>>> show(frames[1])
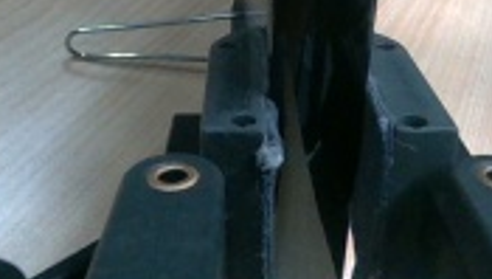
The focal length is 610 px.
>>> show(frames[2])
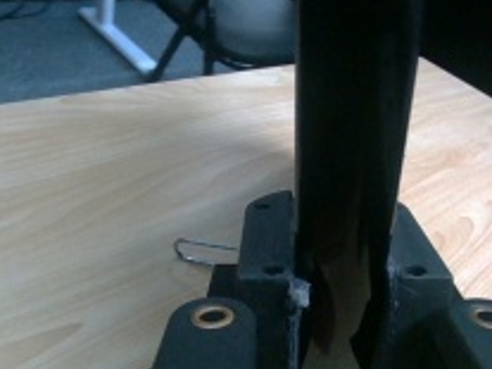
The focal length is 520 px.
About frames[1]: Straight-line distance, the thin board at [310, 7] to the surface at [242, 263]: 36 mm.
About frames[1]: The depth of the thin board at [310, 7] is 74 mm.
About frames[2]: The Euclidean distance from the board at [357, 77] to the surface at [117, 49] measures 1886 mm.
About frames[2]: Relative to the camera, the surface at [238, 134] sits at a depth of 414 mm.
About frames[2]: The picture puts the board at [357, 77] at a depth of 65 mm.
